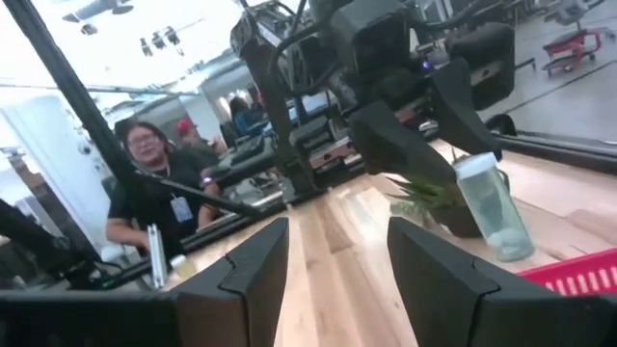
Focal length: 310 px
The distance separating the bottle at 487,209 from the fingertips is 117 mm.
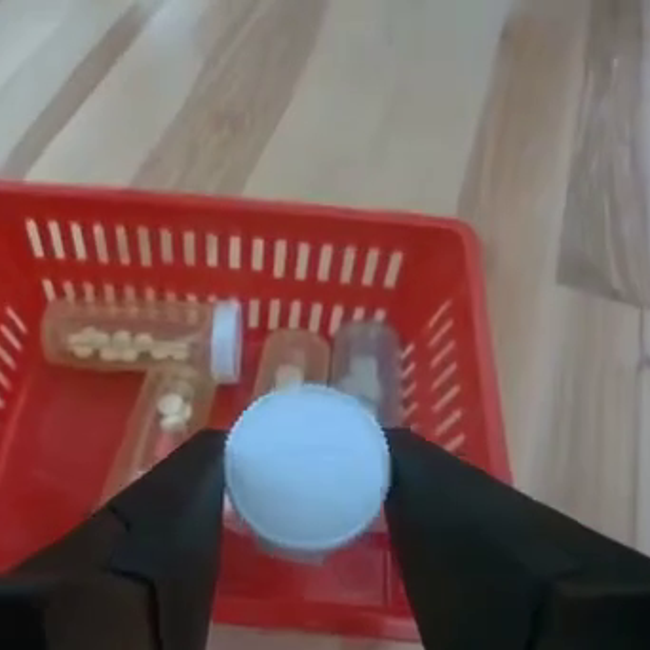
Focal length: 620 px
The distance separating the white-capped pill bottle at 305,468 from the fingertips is 14 mm.
